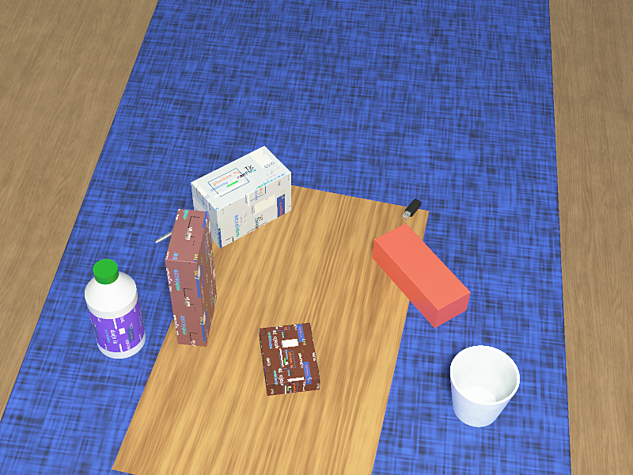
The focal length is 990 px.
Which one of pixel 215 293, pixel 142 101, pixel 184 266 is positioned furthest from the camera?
pixel 142 101

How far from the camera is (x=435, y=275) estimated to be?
134.7cm

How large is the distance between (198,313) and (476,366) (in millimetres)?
361

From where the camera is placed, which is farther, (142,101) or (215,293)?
(142,101)

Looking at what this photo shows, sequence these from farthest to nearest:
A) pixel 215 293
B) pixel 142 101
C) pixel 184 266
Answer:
pixel 142 101
pixel 215 293
pixel 184 266

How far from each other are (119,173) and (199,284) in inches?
14.84

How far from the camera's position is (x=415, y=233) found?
139.5cm

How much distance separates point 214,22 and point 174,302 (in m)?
0.697

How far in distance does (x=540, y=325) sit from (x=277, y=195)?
41.4cm

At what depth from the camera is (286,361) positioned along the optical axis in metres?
1.271

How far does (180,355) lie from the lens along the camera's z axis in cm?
130.8

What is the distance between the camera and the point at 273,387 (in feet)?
4.120

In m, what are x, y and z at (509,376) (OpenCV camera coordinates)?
(0.241, 0.173, 1.229)

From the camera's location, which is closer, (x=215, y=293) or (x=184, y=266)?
(x=184, y=266)

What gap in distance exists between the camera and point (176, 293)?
1230mm

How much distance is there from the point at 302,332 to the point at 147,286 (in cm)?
23.8

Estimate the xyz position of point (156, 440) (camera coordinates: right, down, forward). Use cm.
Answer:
(-19.9, 25.2, 122.6)

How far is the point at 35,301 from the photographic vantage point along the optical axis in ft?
8.051

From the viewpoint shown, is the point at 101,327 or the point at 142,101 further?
the point at 142,101

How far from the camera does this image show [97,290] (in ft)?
3.992

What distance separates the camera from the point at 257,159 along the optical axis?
4.683ft

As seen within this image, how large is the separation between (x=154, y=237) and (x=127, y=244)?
0.130 ft

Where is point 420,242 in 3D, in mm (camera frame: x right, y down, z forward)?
(146, 7, 1384)
